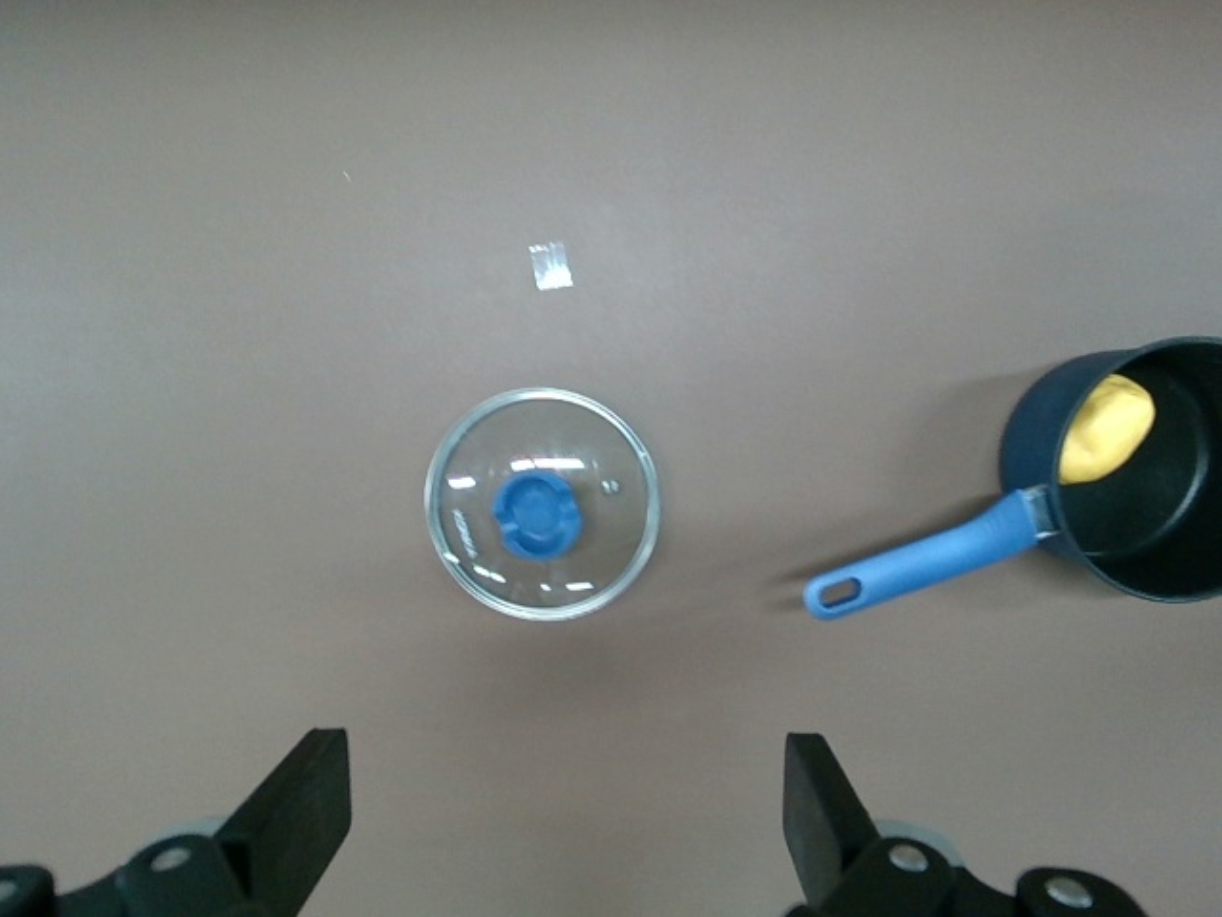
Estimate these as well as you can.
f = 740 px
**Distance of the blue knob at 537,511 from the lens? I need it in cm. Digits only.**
49.4

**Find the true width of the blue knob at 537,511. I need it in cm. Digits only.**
5.4

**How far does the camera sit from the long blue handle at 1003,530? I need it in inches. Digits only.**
18.3

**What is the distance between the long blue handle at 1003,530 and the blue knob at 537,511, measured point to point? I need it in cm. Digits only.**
29.8

